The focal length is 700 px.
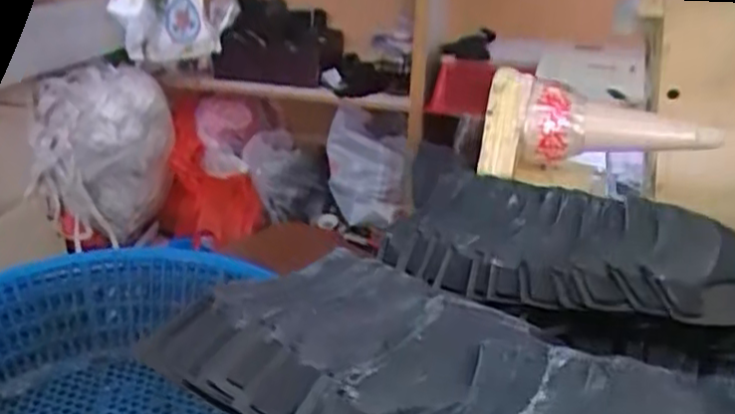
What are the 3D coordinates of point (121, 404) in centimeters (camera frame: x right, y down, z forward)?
(-32.0, 25.6, 90.9)

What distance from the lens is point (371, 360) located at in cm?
37.5

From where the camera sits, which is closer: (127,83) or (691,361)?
(691,361)

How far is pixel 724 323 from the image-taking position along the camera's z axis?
402mm

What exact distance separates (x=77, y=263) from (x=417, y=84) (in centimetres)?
142.9

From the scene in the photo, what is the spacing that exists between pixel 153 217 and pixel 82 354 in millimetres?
1173

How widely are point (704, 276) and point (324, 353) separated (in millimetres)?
251

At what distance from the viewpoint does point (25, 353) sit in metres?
0.93

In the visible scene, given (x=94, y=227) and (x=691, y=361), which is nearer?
(x=691, y=361)

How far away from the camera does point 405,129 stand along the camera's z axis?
2.35 metres

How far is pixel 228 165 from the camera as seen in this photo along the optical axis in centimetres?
211.4

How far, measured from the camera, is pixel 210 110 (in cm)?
227.4

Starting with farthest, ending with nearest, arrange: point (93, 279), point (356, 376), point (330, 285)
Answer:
point (93, 279) > point (330, 285) > point (356, 376)

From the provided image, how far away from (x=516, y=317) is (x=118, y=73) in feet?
5.37

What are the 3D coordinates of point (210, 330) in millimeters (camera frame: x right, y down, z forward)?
(-90, 71, 402)

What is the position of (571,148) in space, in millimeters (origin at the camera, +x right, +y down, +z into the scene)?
(172, -49, 592)

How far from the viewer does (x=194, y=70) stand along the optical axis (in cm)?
211.0

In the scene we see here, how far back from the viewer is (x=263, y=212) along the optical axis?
2.07 m

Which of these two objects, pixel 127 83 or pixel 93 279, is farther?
pixel 127 83

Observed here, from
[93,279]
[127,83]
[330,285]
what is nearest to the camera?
[330,285]

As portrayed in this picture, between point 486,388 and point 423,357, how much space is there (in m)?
0.04

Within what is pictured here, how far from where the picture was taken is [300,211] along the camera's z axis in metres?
1.99

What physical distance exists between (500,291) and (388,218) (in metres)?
1.65
